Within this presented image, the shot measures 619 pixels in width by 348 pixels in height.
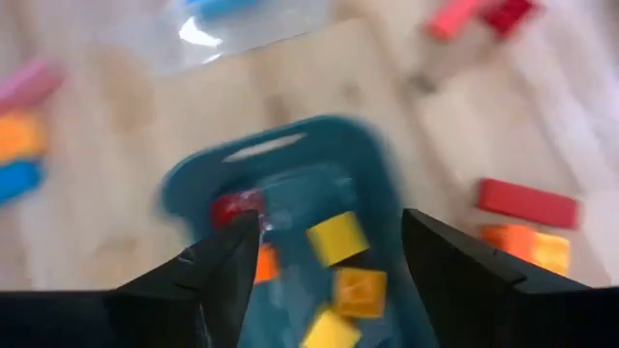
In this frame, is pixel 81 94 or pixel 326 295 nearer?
pixel 326 295

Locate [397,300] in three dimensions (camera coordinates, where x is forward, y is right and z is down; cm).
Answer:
(22.5, 6.5, 9.2)

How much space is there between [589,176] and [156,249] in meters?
0.371

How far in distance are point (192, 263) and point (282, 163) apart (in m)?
0.177

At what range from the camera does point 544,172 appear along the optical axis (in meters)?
0.265

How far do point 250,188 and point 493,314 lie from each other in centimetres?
21.5

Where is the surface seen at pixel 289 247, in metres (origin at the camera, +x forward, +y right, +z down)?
(0.257, -0.015, 0.062)

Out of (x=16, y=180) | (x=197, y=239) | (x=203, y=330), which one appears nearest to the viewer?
(x=203, y=330)

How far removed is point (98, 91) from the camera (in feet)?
0.937

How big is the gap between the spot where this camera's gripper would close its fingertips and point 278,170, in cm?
14.8

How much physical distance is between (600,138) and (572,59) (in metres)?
0.075

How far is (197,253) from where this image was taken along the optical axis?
2.83 inches

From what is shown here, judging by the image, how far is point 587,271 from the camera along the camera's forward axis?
25.2cm

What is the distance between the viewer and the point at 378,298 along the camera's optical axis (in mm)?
228

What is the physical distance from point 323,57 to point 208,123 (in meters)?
0.119

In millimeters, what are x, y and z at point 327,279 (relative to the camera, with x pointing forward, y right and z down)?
(252, 16, 86)

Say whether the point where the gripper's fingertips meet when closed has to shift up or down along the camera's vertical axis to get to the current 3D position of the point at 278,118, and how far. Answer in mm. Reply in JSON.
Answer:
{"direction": "up", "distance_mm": 66}

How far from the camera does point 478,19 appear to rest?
11.33 inches

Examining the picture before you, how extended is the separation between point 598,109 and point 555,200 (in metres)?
0.100

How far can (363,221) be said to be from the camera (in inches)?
9.67

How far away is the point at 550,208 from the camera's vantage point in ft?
0.806

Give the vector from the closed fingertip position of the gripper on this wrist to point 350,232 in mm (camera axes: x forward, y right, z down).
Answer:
(121, 21, 26)

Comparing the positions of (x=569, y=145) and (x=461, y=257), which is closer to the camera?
(x=461, y=257)

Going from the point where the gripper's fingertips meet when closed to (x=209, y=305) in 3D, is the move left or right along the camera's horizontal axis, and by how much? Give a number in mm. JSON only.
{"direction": "left", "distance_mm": 30}

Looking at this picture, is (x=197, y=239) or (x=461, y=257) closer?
(x=461, y=257)

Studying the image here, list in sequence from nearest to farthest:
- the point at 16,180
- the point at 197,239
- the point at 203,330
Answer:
the point at 203,330
the point at 197,239
the point at 16,180

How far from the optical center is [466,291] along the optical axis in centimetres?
7.1
